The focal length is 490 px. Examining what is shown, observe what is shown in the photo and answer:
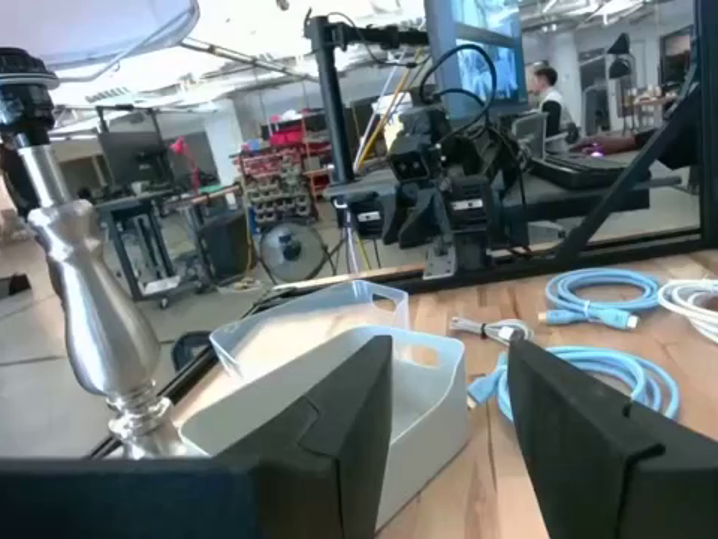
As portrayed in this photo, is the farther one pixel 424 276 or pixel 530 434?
pixel 424 276

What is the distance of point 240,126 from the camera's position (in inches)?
176.09

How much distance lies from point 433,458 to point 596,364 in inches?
8.23

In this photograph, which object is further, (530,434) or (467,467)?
(467,467)

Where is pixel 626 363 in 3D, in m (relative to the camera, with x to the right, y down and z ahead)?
(0.258, 0.091, 0.443)

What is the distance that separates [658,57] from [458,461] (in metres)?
3.904

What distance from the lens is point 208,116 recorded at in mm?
4405

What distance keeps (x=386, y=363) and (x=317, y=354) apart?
35.9 centimetres

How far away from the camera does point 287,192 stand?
425.6 centimetres

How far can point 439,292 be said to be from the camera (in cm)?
75.0

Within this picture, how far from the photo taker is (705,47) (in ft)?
1.996

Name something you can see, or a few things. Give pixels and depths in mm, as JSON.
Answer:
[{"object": "bin", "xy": [299, 376], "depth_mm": 433}]

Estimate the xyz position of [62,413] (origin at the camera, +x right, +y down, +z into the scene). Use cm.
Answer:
(-145.2, 71.2, 250.9)

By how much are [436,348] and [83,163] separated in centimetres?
442.9

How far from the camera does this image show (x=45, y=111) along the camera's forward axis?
0.374 meters

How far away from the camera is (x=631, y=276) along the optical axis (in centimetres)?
61.9

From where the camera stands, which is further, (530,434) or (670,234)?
(670,234)

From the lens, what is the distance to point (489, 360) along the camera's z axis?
0.523 meters
